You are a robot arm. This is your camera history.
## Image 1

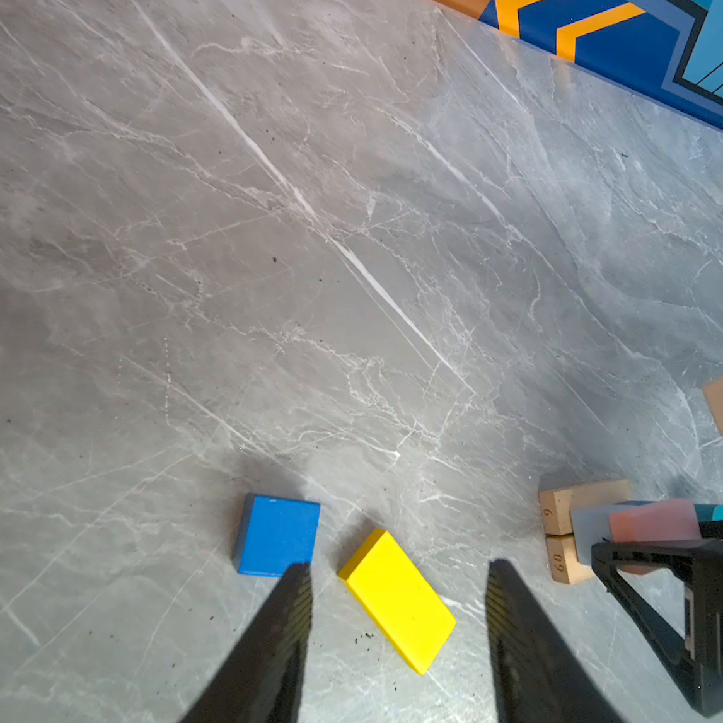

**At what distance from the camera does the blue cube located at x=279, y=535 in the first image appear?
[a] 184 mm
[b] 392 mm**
[a] 184 mm

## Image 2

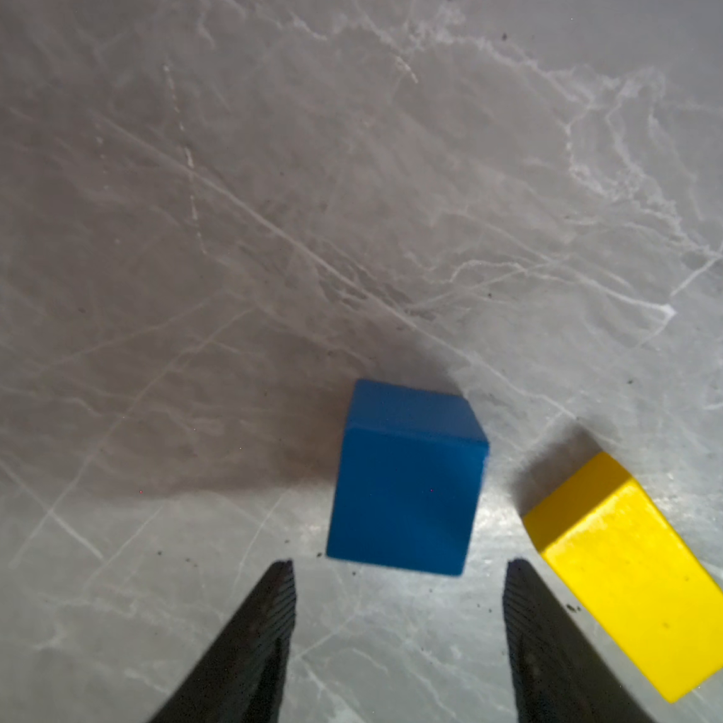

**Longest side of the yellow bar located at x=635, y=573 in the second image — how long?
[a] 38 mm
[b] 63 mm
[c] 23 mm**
[b] 63 mm

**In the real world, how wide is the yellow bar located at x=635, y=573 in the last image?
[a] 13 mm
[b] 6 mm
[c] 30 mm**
[c] 30 mm

